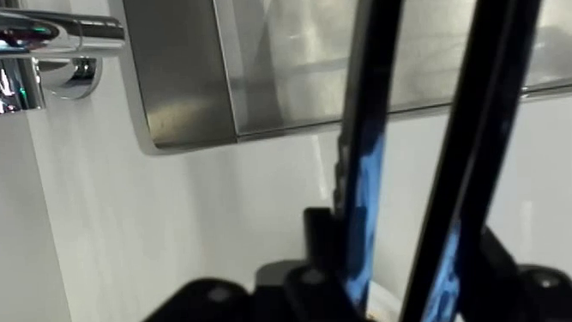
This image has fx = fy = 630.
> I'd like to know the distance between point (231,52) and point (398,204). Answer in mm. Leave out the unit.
186
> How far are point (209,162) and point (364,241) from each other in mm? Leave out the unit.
289
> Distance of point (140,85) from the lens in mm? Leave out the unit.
440
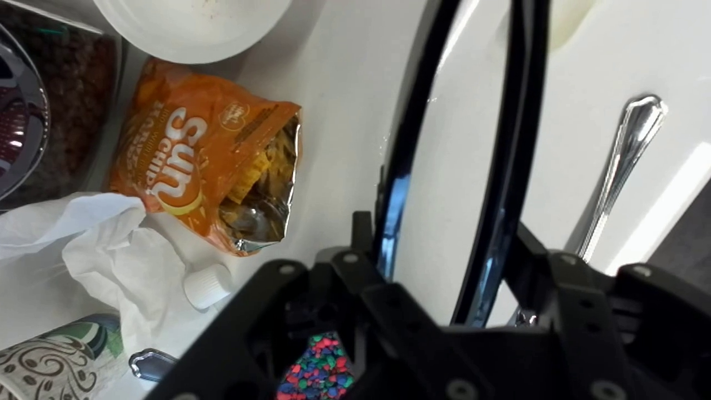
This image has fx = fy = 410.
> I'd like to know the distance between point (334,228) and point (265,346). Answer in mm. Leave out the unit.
225
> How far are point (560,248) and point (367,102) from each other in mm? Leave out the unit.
174
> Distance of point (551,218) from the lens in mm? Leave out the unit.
291
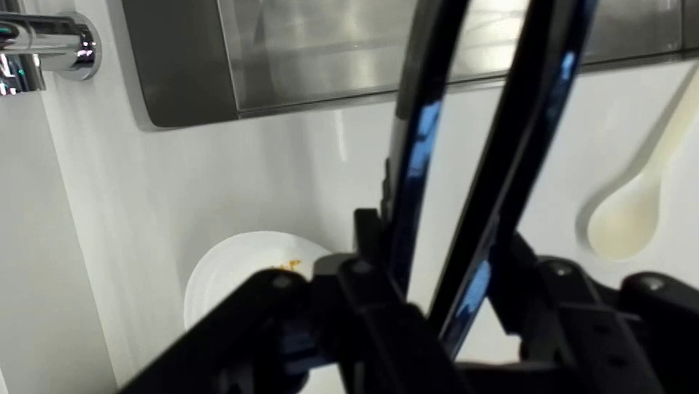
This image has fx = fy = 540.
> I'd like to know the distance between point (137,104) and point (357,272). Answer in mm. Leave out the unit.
359
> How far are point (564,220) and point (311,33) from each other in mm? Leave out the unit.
214
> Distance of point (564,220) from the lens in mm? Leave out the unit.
342
